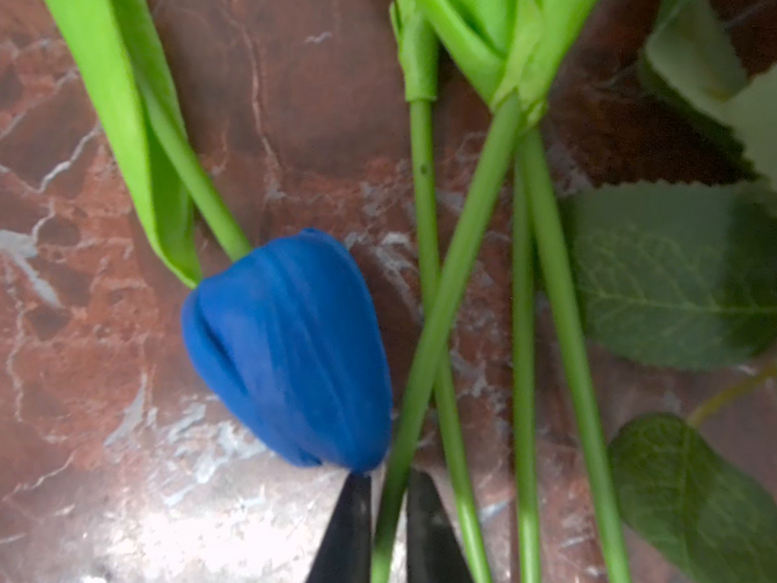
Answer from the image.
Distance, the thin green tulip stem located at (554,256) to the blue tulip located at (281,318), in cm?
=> 5.0 centimeters
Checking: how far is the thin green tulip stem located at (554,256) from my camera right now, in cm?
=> 8.3 centimeters
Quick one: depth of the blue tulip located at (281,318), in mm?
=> 75 millimeters
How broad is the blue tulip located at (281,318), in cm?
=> 3.1 centimeters
